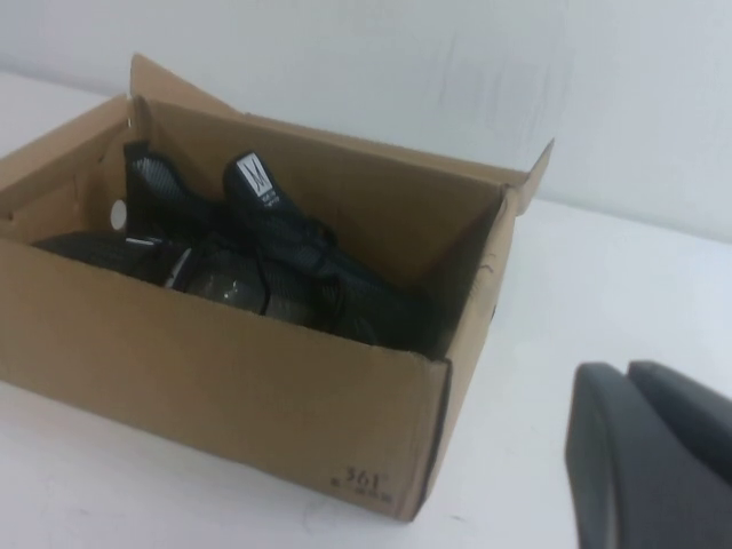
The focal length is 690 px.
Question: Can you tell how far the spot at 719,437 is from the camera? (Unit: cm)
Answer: Looking through the camera, the spot at 719,437 is about 8.9 centimetres away.

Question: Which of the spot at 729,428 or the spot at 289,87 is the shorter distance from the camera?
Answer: Comparing the spot at 729,428 and the spot at 289,87, the smaller distance from the camera belongs to the spot at 729,428.

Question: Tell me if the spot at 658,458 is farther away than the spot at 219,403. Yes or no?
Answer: no

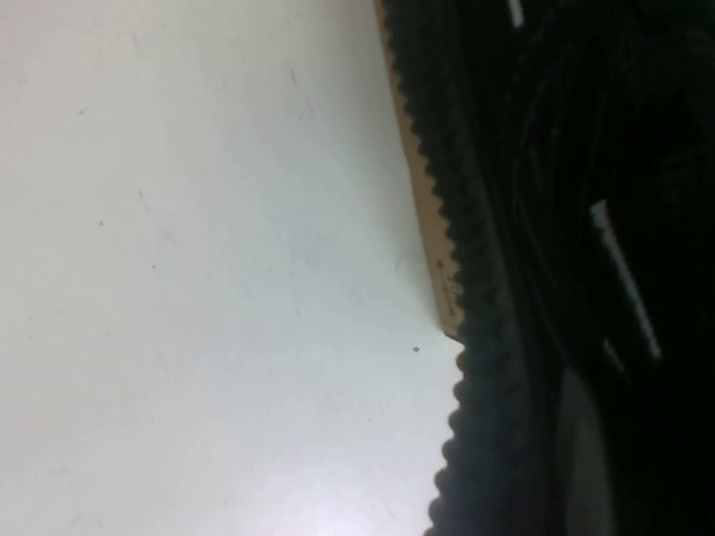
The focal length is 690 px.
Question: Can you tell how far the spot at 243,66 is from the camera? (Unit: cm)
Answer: Looking through the camera, the spot at 243,66 is about 38.1 centimetres away.

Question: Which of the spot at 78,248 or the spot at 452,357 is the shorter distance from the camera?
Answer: Comparing the spot at 78,248 and the spot at 452,357, the smaller distance from the camera belongs to the spot at 78,248.

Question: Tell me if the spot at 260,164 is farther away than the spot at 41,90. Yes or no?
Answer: yes

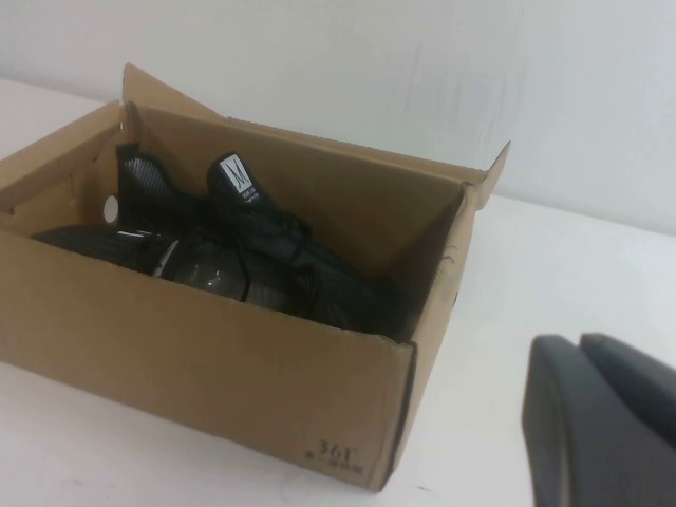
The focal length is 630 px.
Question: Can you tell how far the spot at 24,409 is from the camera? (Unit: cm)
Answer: Looking through the camera, the spot at 24,409 is about 42.6 centimetres away.

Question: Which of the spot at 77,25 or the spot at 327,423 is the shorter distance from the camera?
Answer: Comparing the spot at 77,25 and the spot at 327,423, the smaller distance from the camera belongs to the spot at 327,423.

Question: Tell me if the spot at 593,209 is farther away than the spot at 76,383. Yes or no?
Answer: yes

